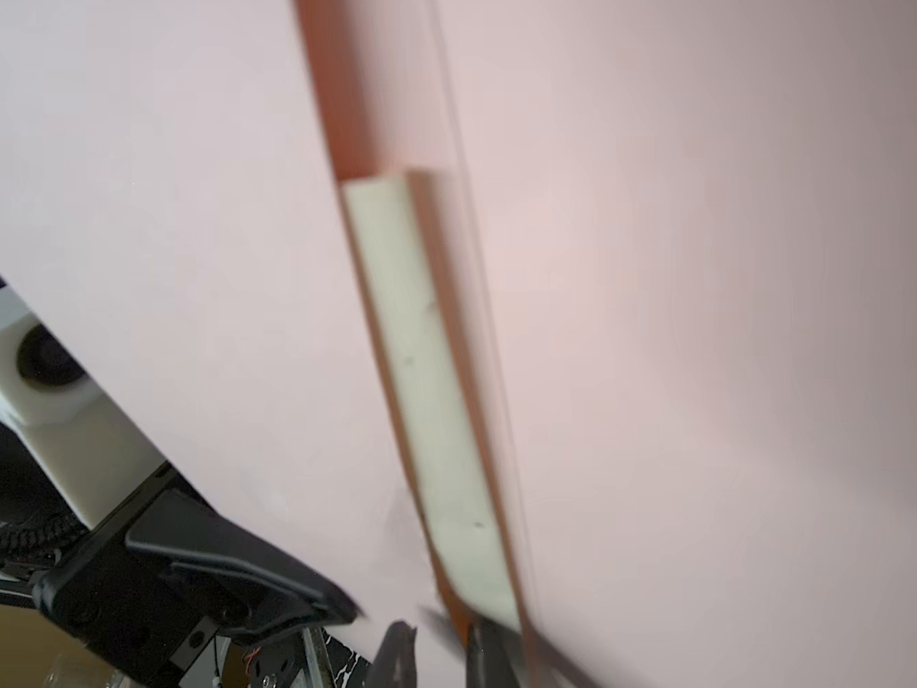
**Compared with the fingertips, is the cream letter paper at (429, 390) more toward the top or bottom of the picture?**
The cream letter paper at (429, 390) is closer to the top edge than the fingertips.

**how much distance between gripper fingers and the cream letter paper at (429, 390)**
Estimated at 6.0 cm.

